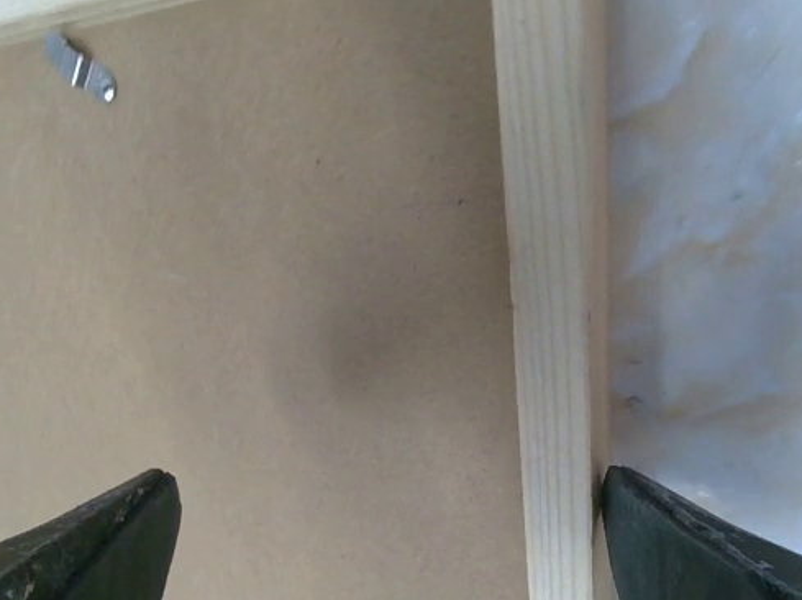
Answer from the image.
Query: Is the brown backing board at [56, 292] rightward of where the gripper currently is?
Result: no
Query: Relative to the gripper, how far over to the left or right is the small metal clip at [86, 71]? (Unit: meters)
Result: Roughly 0.078 m left.
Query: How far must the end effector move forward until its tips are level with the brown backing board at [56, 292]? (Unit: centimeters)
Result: That'd be 7.8 cm.
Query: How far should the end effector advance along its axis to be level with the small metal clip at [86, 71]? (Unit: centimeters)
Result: Approx. 9.6 cm.
